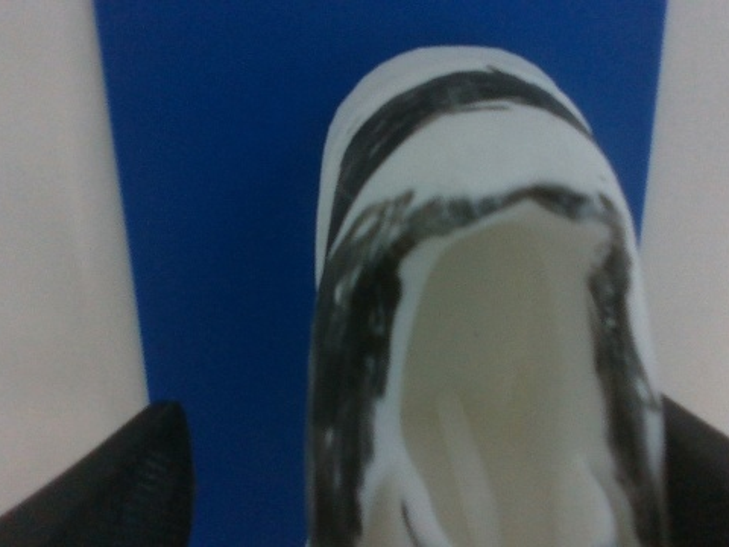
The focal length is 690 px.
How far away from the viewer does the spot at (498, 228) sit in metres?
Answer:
Roughly 0.090 m.
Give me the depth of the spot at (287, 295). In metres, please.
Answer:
Roughly 0.143 m.
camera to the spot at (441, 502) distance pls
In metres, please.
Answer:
Roughly 0.090 m.
